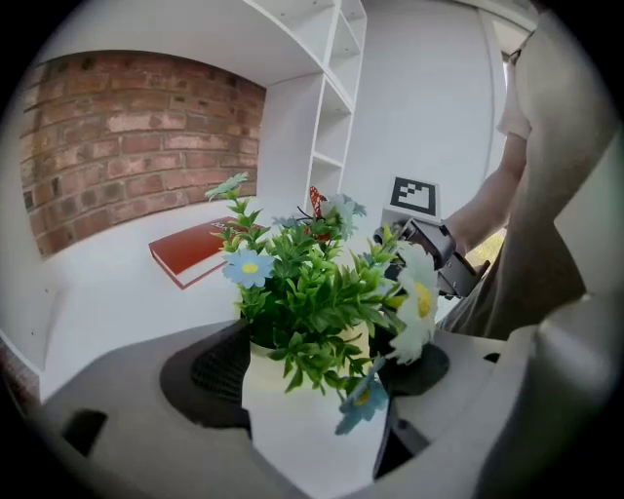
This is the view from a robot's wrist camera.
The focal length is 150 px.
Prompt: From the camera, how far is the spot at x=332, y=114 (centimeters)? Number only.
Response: 51.8

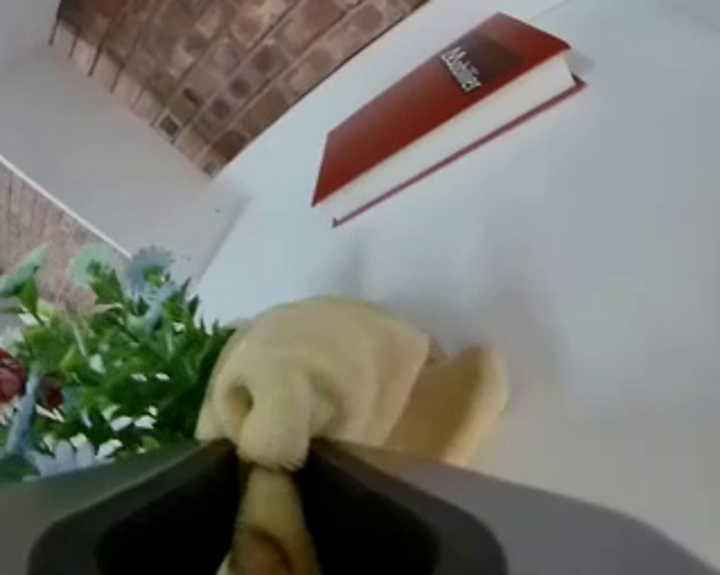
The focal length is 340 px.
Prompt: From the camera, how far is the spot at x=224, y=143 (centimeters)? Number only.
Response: 62.1

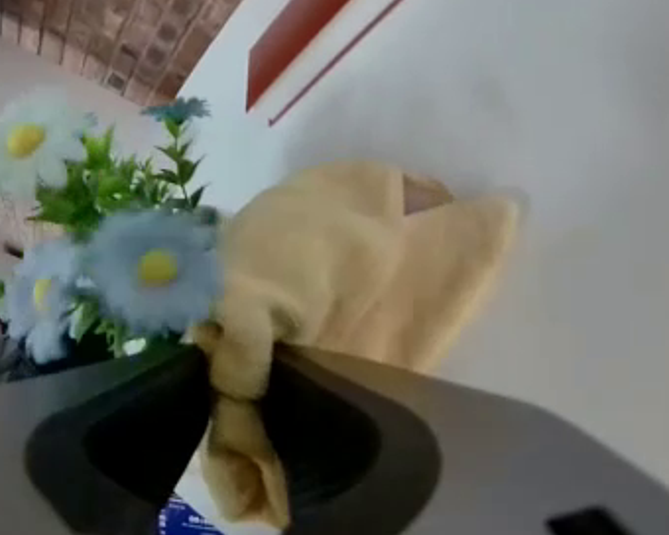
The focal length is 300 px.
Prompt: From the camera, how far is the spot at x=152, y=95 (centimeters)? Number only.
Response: 52.5

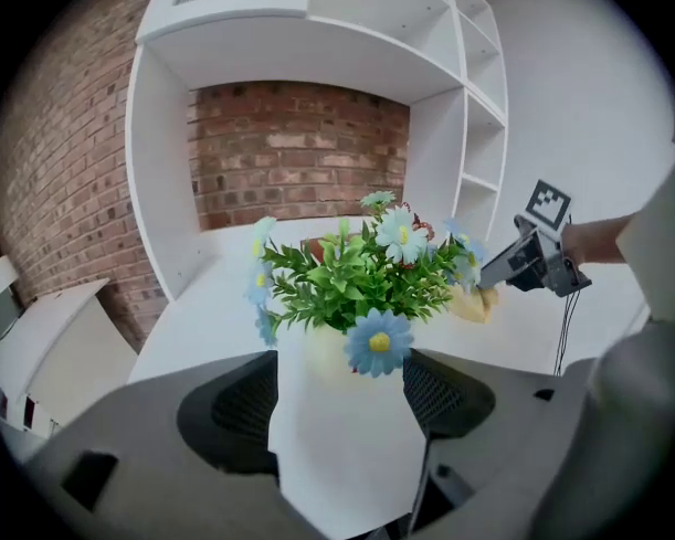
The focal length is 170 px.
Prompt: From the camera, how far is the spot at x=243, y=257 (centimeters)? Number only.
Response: 44.6

